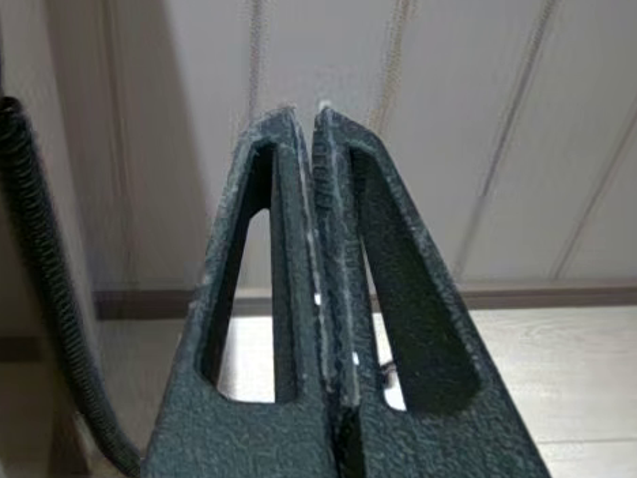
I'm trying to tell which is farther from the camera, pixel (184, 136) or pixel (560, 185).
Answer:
Pixel (560, 185), by depth.
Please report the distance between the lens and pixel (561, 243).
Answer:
That's 124.3 centimeters.
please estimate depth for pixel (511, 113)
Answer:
Close to 99.2 centimeters.
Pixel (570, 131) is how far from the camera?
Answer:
I'd say 103.2 centimeters.
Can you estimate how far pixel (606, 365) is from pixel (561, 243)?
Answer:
It comes to 23.9 centimeters.
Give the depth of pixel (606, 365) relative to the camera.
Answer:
Close to 136.5 centimeters.
